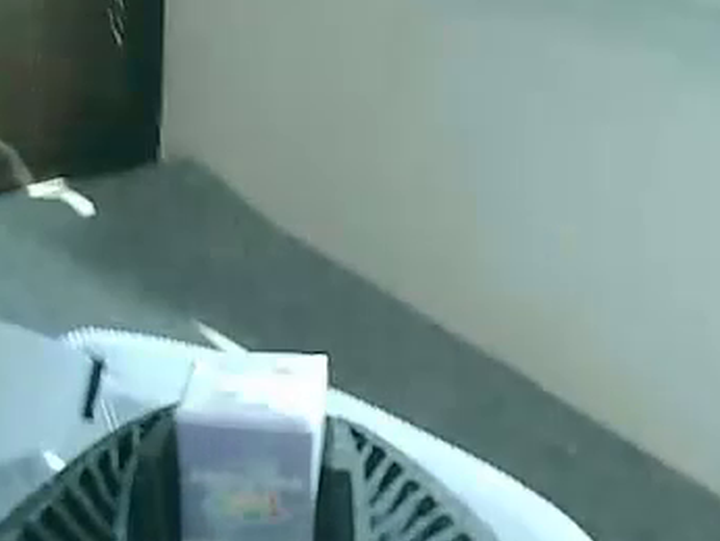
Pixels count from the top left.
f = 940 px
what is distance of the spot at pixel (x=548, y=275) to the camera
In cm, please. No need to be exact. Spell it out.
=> fifty-five centimetres
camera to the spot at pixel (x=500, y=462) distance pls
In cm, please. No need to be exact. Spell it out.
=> fifty-one centimetres
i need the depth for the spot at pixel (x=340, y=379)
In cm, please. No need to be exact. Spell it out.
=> fifty-six centimetres
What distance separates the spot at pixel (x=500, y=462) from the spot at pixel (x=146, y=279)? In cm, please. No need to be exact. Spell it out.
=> twenty-six centimetres
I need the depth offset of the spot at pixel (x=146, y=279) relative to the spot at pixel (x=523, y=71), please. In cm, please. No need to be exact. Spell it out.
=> ten centimetres
